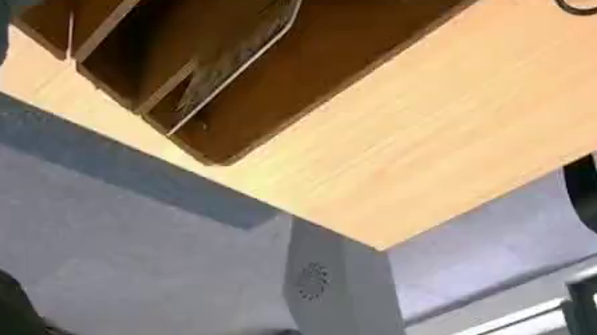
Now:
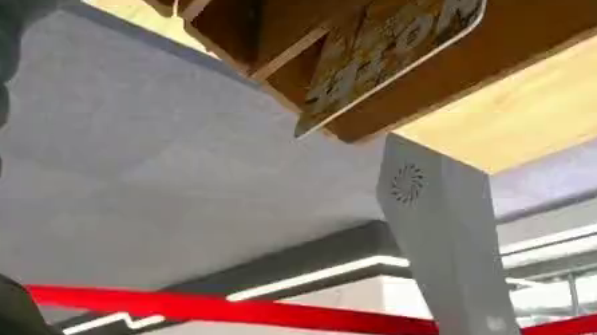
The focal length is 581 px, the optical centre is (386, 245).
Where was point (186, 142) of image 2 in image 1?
[85, 258]
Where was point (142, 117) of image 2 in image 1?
[37, 234]
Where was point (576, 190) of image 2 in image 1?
[480, 287]
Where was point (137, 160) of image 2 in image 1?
[30, 279]
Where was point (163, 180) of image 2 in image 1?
[59, 300]
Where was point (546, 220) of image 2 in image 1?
[455, 318]
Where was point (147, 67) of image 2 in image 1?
[44, 183]
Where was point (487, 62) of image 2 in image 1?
[321, 84]
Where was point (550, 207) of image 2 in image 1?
[458, 304]
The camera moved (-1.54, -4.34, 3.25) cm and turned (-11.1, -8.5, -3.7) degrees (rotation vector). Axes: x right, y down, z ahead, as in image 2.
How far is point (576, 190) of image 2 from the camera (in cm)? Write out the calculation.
Match in image 1: (480, 287)
Lens distortion: small
Without the rotation = (480, 287) rotated by (11.1, 8.5, 3.7) degrees = (573, 182)
Shift in y = 182 − 190 = -8 px, too small to triangulate
Estimated depth ≈ 312.5 cm
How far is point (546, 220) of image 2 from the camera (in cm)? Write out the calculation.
Match in image 1: (455, 318)
Lens distortion: small
Without the rotation = (455, 318) rotated by (11.1, 8.5, 3.7) degrees = (543, 213)
Shift in y = 213 − 220 = -7 px, too small to triangulate
Estimated depth ≈ 340.3 cm
